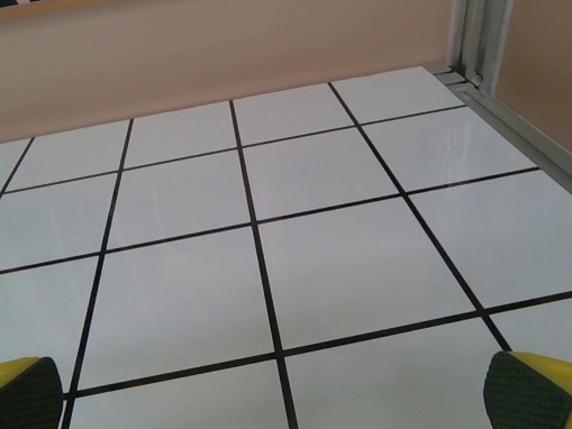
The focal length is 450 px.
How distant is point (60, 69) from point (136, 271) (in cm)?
27.9

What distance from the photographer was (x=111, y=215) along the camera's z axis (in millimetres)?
313

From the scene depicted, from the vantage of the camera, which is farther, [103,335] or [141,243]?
[141,243]

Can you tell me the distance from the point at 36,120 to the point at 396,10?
1.284 feet

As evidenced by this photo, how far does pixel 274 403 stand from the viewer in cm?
19.2

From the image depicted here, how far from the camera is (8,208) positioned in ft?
1.093

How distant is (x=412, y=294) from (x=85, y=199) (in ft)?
0.806

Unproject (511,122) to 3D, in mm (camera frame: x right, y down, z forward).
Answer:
(180, -73, 361)

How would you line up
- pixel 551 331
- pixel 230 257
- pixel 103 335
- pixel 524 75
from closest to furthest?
pixel 551 331, pixel 103 335, pixel 230 257, pixel 524 75

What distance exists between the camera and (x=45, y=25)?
15.99 inches

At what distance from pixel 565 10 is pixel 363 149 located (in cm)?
20.6

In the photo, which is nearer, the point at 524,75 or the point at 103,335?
the point at 103,335

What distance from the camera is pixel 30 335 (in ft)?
0.767

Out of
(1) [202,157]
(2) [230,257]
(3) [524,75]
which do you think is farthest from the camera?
(3) [524,75]

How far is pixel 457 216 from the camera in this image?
10.81 inches

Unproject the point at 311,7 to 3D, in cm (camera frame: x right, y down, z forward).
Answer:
(2.6, -20.6, 44.3)

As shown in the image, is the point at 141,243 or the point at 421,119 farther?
the point at 421,119

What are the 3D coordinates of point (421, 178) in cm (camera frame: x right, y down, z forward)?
(9.3, -2.5, 30.9)

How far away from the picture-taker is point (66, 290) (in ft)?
0.847

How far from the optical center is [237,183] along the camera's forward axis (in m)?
0.326

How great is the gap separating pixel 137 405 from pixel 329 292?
109 mm

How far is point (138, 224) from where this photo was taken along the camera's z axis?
301mm

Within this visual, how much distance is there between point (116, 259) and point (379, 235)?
0.163 m
